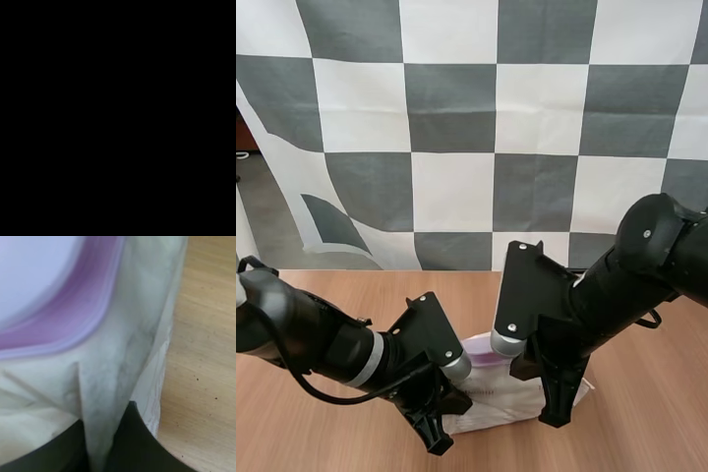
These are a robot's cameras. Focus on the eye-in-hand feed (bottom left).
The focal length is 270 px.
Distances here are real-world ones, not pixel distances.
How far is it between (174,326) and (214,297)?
0.04 meters

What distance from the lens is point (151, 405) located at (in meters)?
0.15

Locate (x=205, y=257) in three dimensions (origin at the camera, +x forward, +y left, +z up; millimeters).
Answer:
(197, -66, 72)

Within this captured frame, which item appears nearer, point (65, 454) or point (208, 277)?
point (65, 454)

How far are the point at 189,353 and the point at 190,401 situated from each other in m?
0.03

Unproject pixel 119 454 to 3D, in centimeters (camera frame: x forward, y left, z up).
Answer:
(7.3, -0.1, -2.8)

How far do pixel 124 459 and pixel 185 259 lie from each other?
167mm

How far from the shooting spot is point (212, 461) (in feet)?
0.46

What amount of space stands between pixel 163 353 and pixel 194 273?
0.07 metres

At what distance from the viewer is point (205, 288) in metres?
0.19

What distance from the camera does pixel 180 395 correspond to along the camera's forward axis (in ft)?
0.51

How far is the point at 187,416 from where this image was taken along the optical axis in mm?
150

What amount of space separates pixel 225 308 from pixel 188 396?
0.07 m

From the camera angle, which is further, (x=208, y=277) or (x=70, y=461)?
(x=208, y=277)

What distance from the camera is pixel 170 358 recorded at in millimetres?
165

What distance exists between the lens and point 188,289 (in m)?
0.19

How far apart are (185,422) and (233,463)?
0.03 m

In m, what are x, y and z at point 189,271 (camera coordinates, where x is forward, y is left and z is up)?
(0.193, -0.052, 0.060)

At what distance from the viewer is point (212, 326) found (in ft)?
0.57

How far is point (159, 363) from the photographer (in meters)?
0.16
